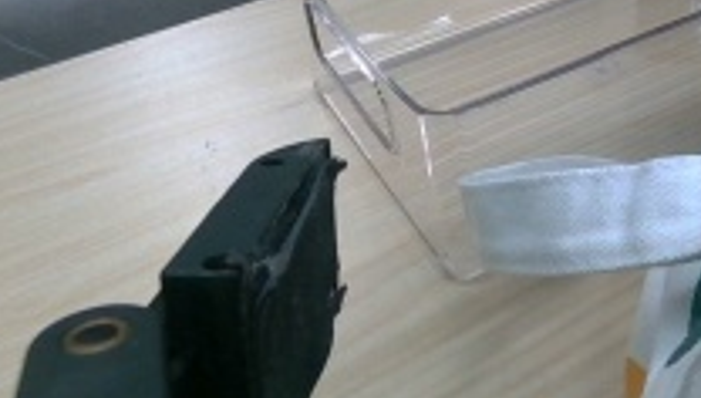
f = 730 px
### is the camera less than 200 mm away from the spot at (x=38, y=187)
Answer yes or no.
No.

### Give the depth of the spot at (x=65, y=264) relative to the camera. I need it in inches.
Around 12.1 in.

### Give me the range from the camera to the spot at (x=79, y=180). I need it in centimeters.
Around 34.5 cm.

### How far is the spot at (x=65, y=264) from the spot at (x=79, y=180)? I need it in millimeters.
Around 51 mm.

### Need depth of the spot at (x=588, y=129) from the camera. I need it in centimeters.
Around 30.2 cm.

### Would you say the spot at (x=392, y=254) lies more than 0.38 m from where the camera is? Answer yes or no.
No.

